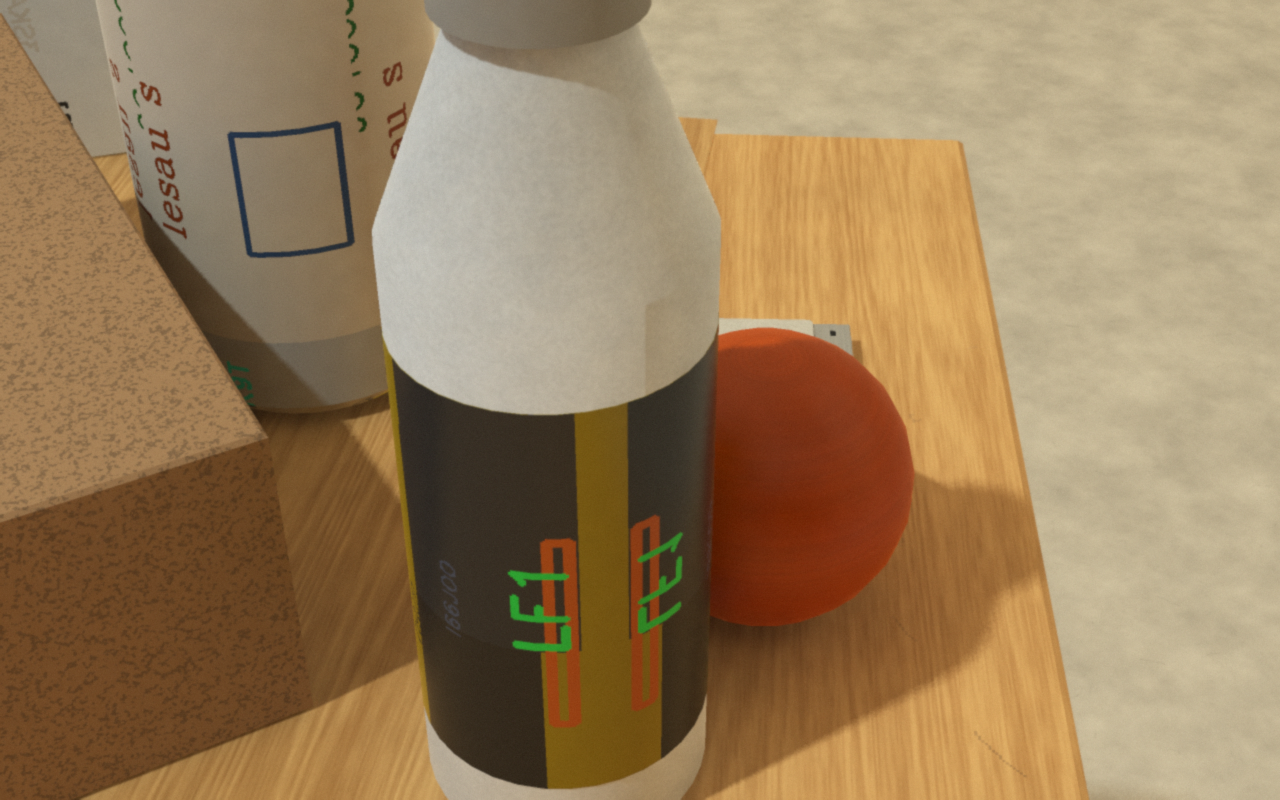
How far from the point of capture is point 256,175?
1.127 ft

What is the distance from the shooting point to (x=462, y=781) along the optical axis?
289 millimetres

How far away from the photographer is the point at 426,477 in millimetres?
250

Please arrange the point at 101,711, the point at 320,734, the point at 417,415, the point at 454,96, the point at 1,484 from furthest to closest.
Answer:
the point at 320,734 > the point at 101,711 > the point at 1,484 > the point at 417,415 > the point at 454,96

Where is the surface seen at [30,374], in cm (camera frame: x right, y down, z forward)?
(-10.4, -0.4, 28.9)

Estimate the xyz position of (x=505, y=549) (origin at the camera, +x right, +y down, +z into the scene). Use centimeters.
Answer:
(-2.0, 2.2, 25.0)

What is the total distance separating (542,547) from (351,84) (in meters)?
0.131

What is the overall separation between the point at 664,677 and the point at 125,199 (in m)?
0.260

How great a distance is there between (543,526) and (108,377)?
90 mm

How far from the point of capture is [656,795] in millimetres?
290

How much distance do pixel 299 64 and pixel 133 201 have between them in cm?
15.1

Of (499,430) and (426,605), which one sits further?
(426,605)

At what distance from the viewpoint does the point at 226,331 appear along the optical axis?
0.369 m

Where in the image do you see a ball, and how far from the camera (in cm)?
[801,478], 29.7 cm

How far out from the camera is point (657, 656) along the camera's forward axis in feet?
0.886

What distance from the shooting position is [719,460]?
0.299 meters

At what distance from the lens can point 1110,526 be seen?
4.636 feet

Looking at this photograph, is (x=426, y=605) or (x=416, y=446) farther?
(x=426, y=605)
